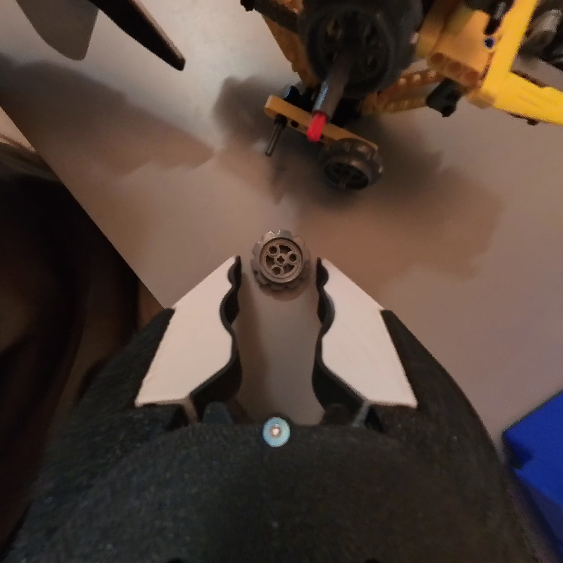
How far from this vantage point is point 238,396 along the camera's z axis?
0.169 meters

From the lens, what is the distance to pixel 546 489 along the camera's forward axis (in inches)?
5.40

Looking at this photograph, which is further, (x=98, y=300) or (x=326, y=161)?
(x=98, y=300)

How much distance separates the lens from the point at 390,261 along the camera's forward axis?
0.560 feet

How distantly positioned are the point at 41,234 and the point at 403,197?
257 mm

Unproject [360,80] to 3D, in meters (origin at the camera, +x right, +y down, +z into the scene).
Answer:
(0.031, -0.078, 0.092)

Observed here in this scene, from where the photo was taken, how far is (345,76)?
90mm

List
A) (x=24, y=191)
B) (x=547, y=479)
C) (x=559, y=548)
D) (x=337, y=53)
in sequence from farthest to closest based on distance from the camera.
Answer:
(x=559, y=548) → (x=24, y=191) → (x=547, y=479) → (x=337, y=53)

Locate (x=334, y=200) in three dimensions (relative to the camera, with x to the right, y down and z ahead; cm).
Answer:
(3.8, -5.7, 16.7)

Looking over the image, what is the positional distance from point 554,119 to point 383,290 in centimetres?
11.2

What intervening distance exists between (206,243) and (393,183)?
0.454ft

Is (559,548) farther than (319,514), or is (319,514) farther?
(559,548)

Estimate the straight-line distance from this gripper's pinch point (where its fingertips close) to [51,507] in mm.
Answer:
130

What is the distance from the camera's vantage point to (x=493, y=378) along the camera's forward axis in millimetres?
178

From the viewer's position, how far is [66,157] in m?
0.155

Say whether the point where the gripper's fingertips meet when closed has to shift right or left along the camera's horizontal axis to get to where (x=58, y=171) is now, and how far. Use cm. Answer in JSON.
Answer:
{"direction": "left", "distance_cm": 14.6}

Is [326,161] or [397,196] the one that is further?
[397,196]

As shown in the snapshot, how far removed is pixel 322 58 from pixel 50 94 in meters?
0.179

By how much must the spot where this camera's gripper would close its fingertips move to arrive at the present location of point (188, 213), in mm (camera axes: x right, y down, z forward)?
(-64, -32, 9)

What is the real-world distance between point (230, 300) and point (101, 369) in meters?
0.161

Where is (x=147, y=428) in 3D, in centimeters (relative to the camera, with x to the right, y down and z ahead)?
(-3.2, 3.5, 5.6)

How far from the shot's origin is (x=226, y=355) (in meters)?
0.074

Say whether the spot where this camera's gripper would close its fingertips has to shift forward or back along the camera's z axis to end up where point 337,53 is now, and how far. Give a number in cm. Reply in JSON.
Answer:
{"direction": "back", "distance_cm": 6.5}

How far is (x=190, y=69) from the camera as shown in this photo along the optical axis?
15.6 cm

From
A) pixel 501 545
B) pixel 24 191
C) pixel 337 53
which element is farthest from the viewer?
pixel 24 191

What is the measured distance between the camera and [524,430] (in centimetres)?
17.1

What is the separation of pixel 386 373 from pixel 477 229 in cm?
16.6
